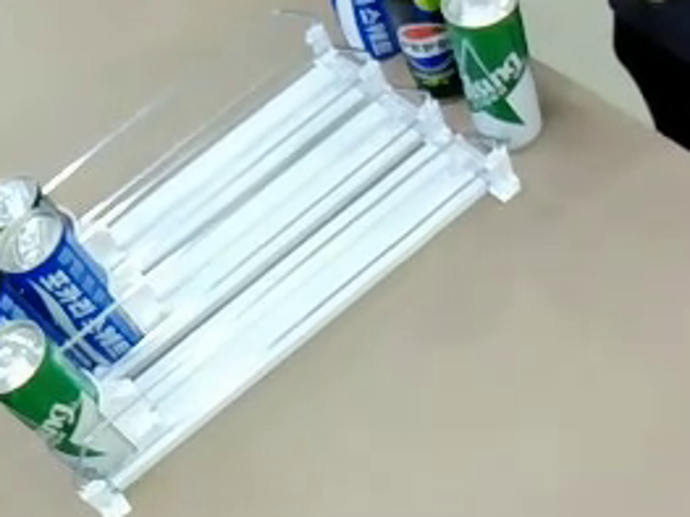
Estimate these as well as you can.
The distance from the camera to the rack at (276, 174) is 75.9 cm.
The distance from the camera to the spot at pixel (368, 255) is 68.7 cm.
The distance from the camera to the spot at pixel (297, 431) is 62.8 cm.
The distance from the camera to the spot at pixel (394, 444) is 60.4 cm.
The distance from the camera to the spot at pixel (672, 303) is 60.4 cm.
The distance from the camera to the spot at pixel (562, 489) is 55.6 cm.
